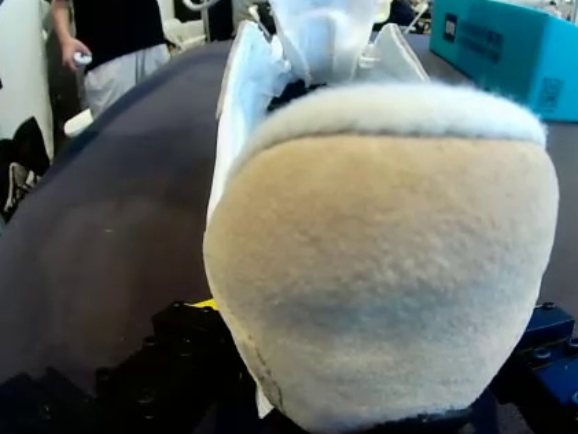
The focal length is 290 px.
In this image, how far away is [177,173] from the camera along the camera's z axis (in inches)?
9.48

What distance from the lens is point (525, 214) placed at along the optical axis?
0.036 m

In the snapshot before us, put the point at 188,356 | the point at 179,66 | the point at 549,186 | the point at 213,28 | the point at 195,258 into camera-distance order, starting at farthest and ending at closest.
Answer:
the point at 213,28 > the point at 179,66 > the point at 195,258 > the point at 188,356 > the point at 549,186

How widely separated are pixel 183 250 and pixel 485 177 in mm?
173

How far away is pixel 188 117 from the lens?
32.9 centimetres

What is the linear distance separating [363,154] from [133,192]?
0.790 feet

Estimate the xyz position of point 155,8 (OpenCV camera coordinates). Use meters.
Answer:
(-0.558, -0.716, 0.787)

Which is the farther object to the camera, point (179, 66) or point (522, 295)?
point (179, 66)

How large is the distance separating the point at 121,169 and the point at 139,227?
0.105 meters

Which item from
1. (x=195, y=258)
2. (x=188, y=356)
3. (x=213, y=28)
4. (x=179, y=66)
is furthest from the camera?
(x=213, y=28)

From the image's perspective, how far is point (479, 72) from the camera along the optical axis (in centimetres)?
32.4

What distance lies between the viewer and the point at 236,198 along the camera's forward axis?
0.051 m

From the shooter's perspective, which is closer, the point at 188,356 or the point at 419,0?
the point at 188,356

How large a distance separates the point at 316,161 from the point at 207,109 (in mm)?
339

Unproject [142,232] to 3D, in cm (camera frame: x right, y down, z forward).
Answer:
(-10.9, 1.4, 19.4)

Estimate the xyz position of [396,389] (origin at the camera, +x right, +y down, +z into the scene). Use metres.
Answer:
(0.018, 0.034, 0.046)

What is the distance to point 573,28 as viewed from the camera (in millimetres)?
150

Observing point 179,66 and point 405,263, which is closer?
point 405,263

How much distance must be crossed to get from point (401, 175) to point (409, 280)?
0.054ft

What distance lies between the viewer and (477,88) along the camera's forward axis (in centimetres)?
32.6

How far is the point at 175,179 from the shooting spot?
0.769 feet

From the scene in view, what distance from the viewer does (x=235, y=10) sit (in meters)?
2.485

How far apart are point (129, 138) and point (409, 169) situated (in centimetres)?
36.4
